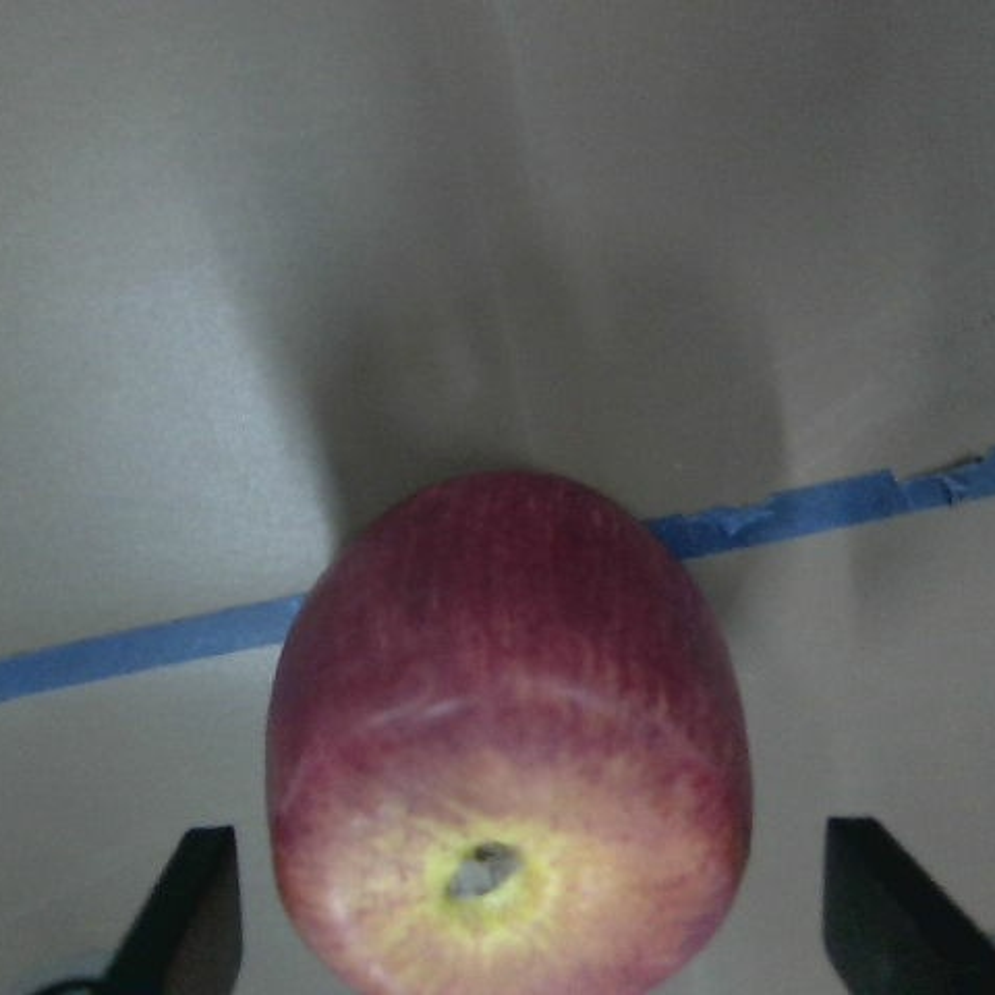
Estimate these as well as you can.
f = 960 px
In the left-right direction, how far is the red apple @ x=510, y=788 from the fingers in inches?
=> left 0.2 inches
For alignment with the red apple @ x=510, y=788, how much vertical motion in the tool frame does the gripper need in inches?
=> up 1.0 inches
